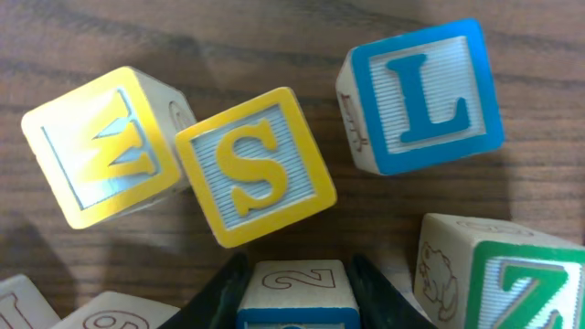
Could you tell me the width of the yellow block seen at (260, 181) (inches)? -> 1.2 inches
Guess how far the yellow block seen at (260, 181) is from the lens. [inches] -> 2.7 inches
